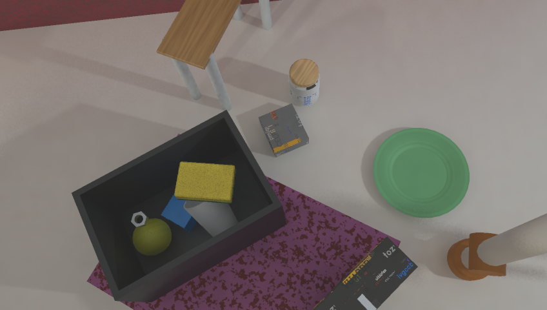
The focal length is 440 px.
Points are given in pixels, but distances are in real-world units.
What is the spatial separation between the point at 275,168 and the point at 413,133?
0.29 m

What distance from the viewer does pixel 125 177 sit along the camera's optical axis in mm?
769

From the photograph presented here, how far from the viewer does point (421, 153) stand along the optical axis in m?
0.90

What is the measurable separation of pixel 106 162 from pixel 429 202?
677 millimetres

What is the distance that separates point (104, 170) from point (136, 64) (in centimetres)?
26.3

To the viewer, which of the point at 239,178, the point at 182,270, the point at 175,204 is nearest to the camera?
the point at 182,270

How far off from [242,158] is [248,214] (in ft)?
0.40

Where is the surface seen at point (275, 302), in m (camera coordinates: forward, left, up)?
(0.821, -0.003, -0.278)

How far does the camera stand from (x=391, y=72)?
965 mm

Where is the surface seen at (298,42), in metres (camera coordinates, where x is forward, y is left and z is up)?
(1.007, -0.057, 0.259)

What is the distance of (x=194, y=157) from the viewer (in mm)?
848

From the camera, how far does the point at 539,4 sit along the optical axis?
0.99 meters

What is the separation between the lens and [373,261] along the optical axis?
0.62 metres

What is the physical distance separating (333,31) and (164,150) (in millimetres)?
498

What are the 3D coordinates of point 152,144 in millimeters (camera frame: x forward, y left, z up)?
(949, 263, 22)

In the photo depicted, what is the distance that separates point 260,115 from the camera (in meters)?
0.95

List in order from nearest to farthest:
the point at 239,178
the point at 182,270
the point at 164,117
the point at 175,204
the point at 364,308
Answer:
the point at 364,308
the point at 182,270
the point at 175,204
the point at 239,178
the point at 164,117

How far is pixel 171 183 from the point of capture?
89.4cm

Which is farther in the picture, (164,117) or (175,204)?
(164,117)

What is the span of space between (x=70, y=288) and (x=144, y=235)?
0.672ft

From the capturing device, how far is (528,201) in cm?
85.1

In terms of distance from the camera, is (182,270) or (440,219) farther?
(440,219)

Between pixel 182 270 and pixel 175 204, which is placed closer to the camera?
pixel 182 270
